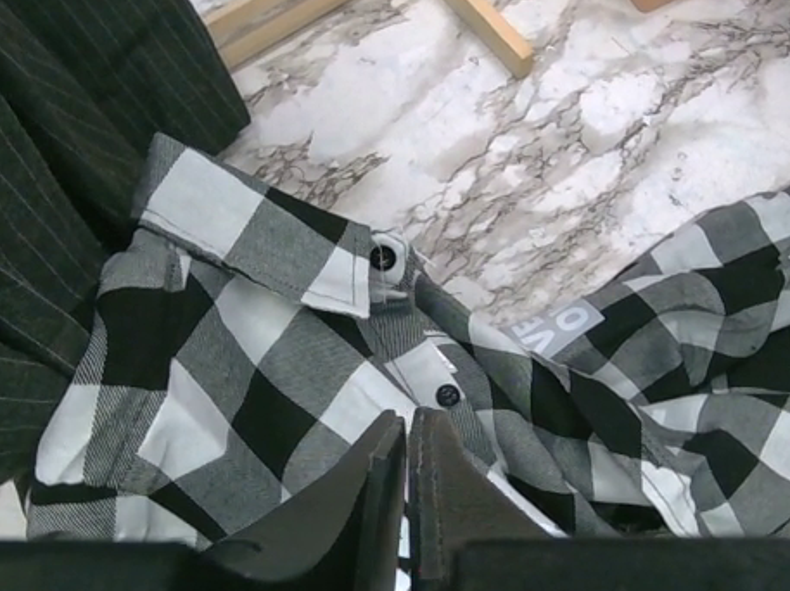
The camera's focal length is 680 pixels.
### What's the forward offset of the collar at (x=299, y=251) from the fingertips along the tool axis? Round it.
Around 14 cm to go.

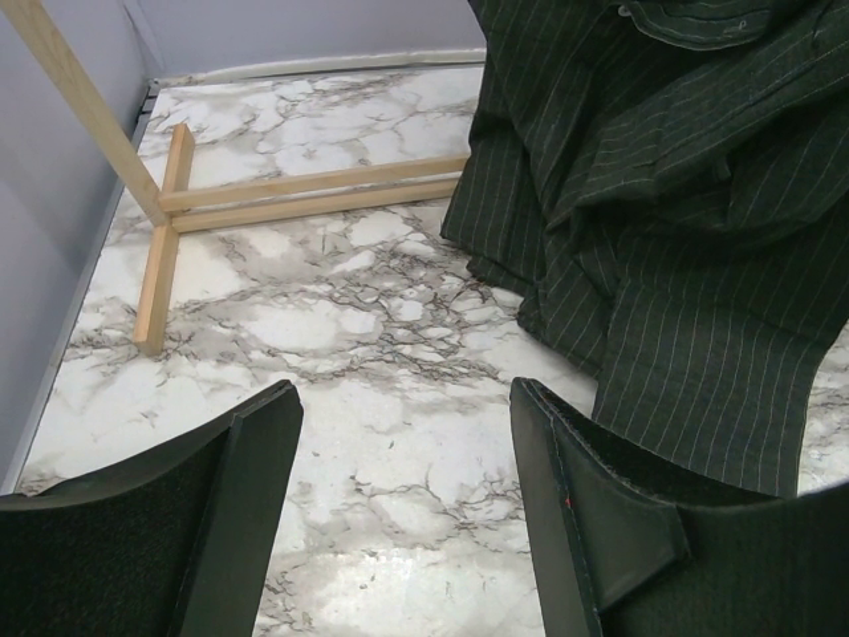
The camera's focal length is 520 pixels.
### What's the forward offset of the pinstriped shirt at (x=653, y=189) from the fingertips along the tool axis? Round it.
Around 18 cm to go.

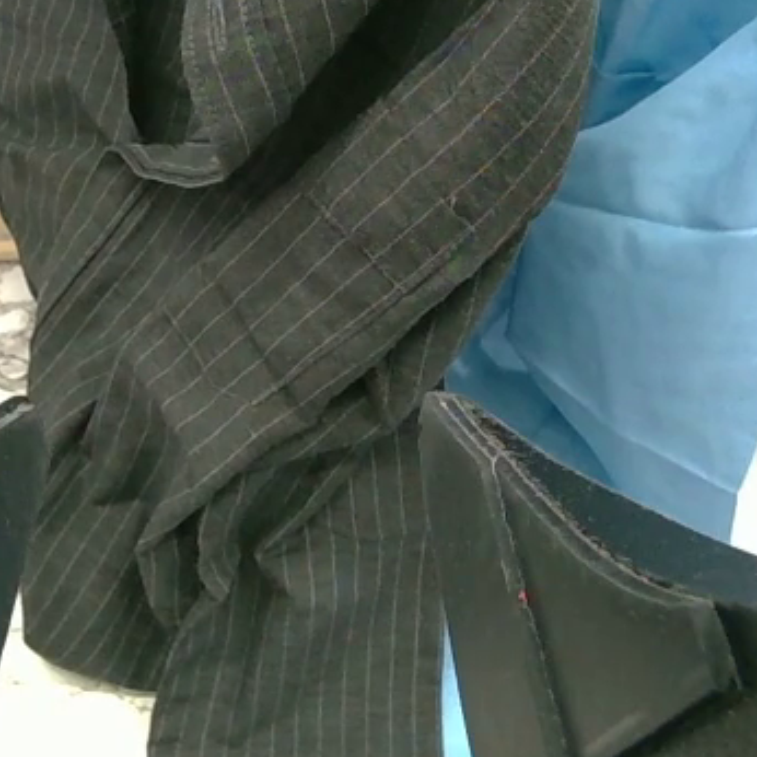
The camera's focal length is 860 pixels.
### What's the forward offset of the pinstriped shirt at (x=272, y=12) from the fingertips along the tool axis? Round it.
Around 14 cm to go.

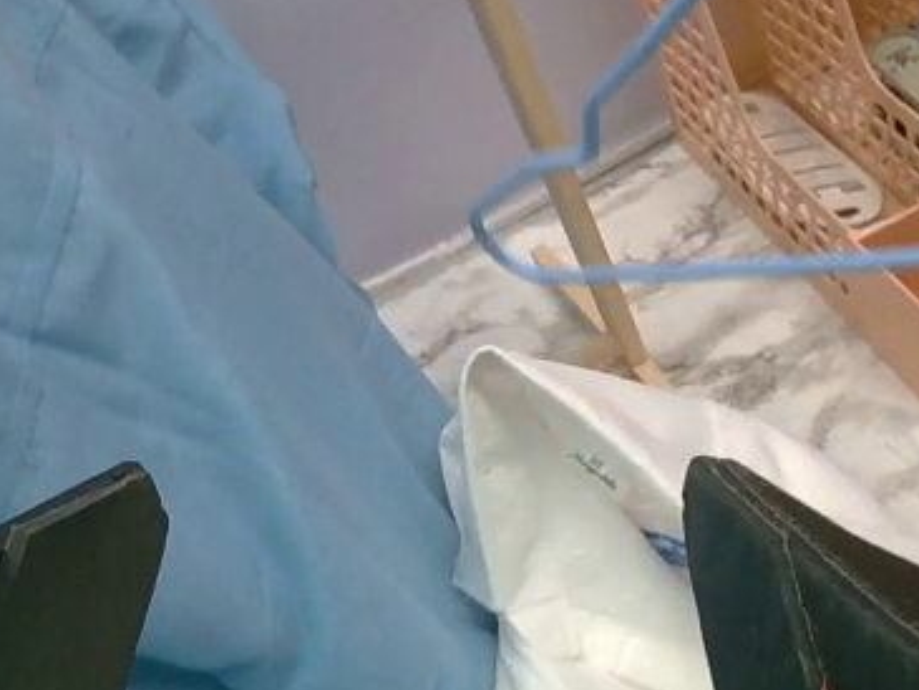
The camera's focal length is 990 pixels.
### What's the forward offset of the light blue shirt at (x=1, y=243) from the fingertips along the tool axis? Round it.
Around 12 cm to go.

